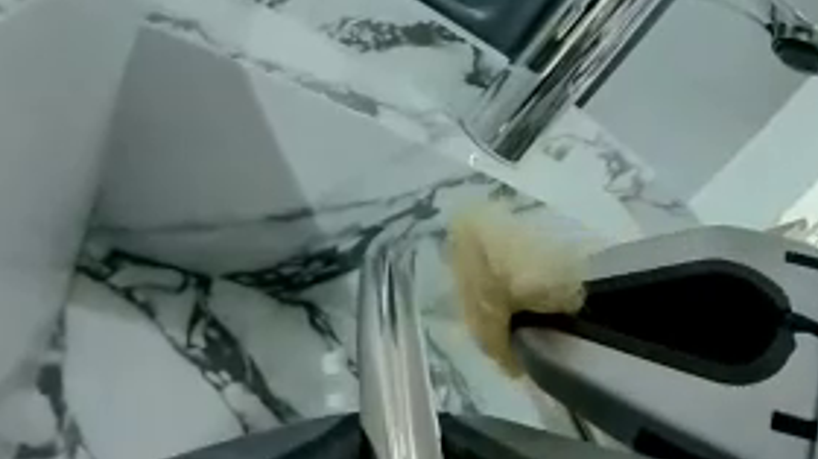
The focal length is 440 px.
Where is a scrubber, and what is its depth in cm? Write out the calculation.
Location: (492, 267)
Endpoints: (447, 236), (547, 312)
Apparent span = √((547 - 447)² + (312 - 236)²) = 126 px
Real span ≈ 4.9 cm
Depth = focal length · real span / apparent span = 440 · 4.9 / 126 = 17.1 cm
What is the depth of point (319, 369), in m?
0.26
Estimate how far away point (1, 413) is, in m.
0.14
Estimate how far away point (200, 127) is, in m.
0.19
